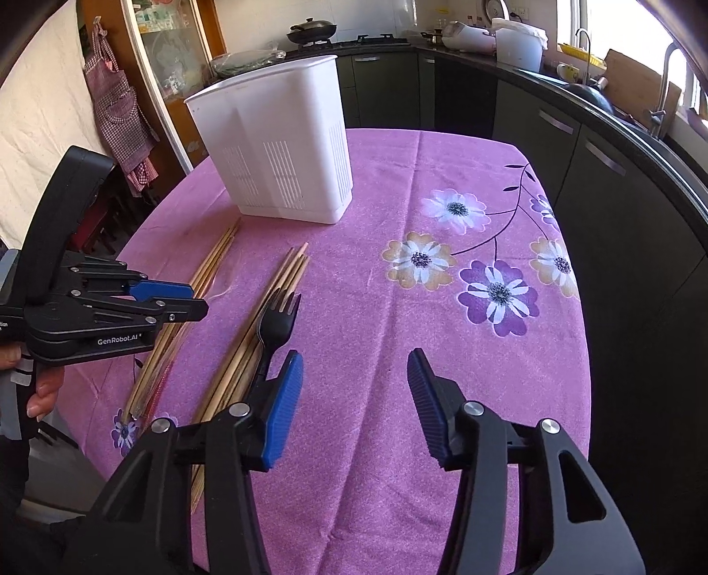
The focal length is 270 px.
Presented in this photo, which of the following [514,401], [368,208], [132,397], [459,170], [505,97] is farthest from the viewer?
[505,97]

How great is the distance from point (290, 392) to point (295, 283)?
0.135 metres

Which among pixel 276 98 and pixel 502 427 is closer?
pixel 502 427

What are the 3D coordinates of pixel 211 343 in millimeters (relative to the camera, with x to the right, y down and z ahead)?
(-117, 43, 204)

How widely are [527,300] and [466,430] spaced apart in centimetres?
16.4

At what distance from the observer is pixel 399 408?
159 mm

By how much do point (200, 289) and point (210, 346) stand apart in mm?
66

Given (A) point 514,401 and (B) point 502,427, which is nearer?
(B) point 502,427

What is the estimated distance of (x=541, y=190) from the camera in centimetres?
27.0

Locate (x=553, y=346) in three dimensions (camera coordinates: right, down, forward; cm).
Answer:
(15.3, 4.2, 16.3)

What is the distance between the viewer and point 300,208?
258 mm

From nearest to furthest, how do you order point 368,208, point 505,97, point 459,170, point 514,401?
point 514,401 < point 368,208 < point 459,170 < point 505,97

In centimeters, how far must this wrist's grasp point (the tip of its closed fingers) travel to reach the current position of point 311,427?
6.5

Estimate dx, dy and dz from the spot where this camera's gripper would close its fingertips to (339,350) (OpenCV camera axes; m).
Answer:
(-0.010, 0.005, 0.059)

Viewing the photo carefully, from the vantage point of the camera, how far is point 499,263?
21.3cm

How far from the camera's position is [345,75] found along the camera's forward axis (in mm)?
1242

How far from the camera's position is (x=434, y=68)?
1.000 metres

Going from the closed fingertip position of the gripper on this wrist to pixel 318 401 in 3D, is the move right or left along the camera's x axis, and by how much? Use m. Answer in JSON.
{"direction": "left", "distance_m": 0.023}

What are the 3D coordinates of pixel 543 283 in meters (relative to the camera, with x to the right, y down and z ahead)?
(0.167, -0.008, 0.196)

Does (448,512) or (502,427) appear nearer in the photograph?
(502,427)

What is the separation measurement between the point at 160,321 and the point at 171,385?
0.281ft

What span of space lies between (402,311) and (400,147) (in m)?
0.273

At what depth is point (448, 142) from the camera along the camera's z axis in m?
0.353

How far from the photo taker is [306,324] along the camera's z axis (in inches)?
8.03

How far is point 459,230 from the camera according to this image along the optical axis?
241 mm

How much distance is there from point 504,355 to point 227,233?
0.294 m

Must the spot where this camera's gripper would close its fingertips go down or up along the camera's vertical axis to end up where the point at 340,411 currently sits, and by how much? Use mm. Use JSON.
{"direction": "down", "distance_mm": 40}
